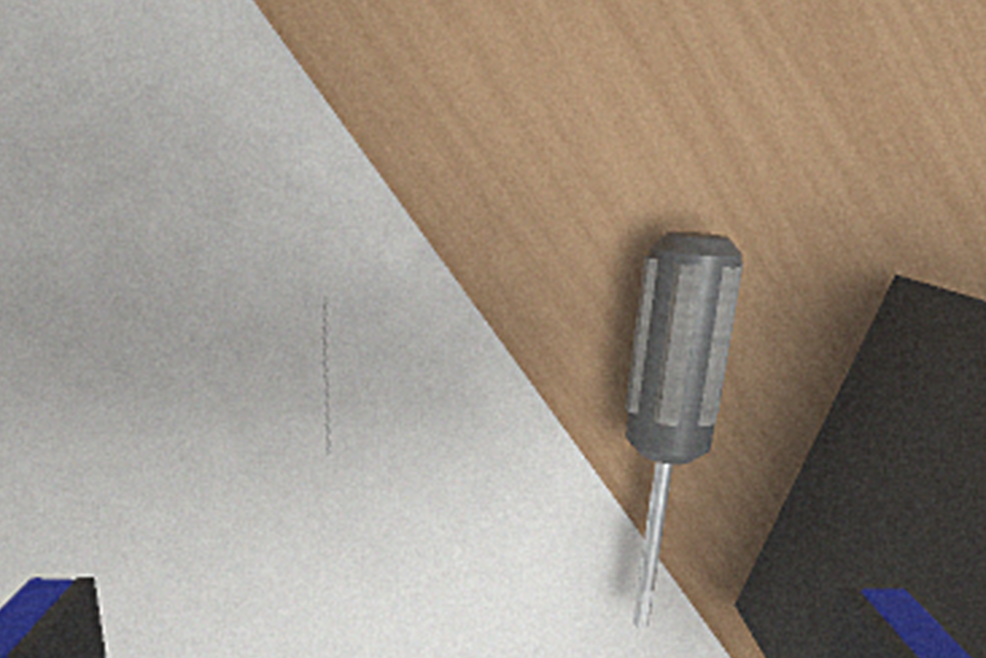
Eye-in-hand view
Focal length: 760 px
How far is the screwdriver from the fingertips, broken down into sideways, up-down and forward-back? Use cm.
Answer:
4.2 to the right, 1.3 up, 6.9 forward
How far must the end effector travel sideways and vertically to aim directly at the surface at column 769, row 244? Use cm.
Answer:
6.5 to the right, 3.5 up
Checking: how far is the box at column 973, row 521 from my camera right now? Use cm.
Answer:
12.4
